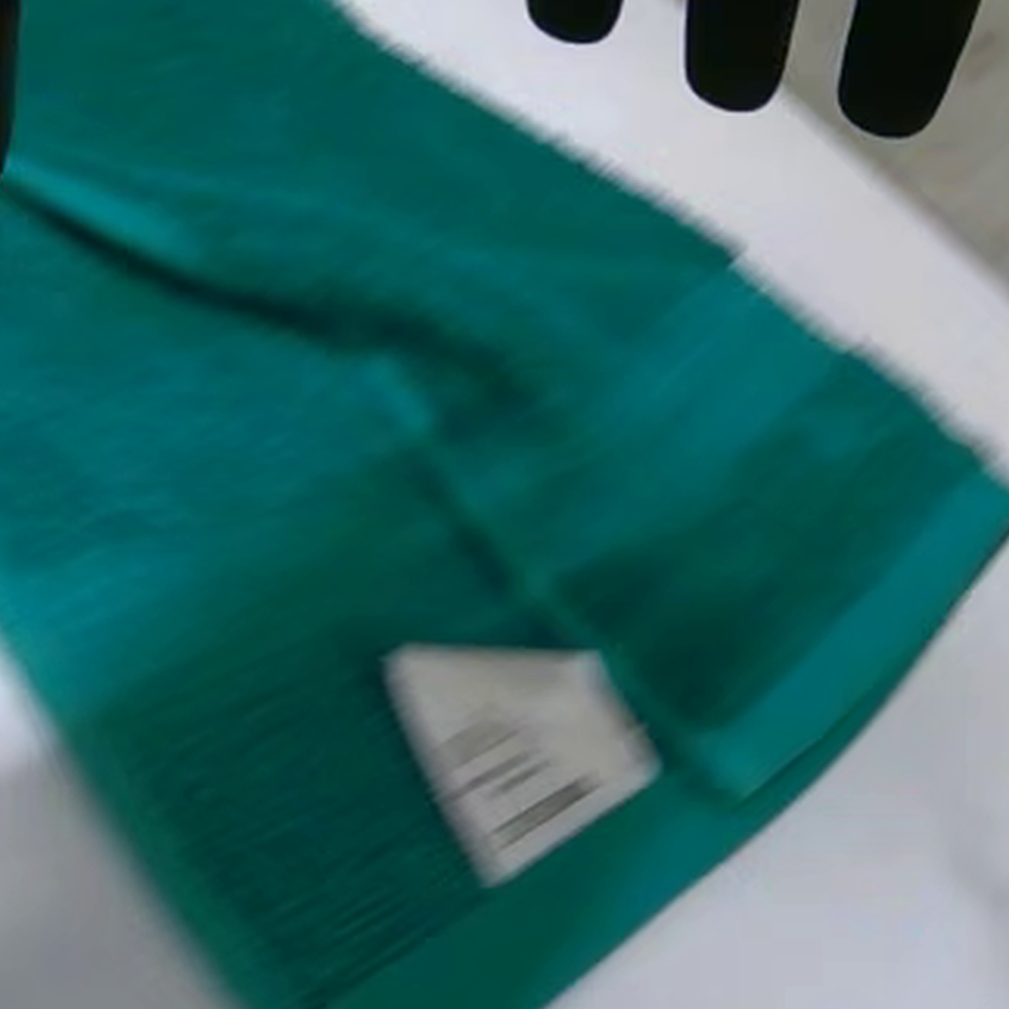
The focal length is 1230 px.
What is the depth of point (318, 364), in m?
0.268
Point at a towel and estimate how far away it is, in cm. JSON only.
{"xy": [327, 386], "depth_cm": 26.6}
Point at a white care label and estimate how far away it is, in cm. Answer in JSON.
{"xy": [529, 743], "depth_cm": 23.7}
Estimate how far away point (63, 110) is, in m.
0.272
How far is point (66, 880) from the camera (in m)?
0.177
